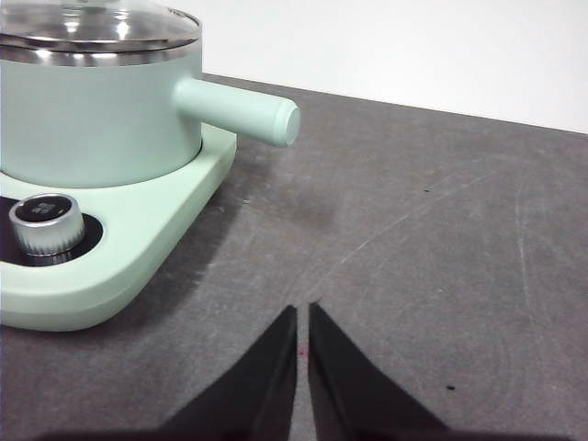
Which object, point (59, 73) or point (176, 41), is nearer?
point (59, 73)

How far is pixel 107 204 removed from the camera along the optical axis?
0.265m

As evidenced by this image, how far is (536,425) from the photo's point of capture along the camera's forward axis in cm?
23.2

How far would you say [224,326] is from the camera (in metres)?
0.265

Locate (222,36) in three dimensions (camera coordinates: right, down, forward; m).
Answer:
(-0.130, -0.304, 0.691)

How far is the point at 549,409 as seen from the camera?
24.1 cm

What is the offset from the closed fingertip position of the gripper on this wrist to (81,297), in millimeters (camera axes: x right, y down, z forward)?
(-110, 9, 84)

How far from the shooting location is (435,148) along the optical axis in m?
0.551

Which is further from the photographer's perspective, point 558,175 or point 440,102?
point 440,102

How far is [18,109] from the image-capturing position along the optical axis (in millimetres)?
247

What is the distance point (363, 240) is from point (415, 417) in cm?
29.5

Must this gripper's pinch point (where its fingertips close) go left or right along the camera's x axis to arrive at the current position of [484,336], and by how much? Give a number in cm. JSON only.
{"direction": "right", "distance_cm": 12.4}

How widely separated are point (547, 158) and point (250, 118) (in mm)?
473

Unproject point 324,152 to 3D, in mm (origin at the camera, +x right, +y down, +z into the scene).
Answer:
(29, -82, 504)

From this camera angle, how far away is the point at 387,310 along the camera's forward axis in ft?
0.965

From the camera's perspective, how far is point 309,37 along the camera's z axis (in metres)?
0.669

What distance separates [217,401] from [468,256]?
1.062ft

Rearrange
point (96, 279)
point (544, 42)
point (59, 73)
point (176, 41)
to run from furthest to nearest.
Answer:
point (544, 42)
point (176, 41)
point (59, 73)
point (96, 279)

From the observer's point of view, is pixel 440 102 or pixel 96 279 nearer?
pixel 96 279

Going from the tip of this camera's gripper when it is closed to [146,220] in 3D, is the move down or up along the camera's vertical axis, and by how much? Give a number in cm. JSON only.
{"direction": "up", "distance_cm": 2.9}

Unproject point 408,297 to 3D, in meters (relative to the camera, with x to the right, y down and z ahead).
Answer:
(0.079, 0.058, 0.307)

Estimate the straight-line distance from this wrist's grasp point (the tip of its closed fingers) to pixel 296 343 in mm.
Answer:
16

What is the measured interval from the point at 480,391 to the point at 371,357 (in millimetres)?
66

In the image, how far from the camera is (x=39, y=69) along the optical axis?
0.232 meters

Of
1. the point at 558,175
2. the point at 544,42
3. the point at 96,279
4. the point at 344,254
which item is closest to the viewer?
the point at 96,279

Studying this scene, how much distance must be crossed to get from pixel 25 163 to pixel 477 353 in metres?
0.318

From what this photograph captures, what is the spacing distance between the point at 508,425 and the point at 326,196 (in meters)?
0.248
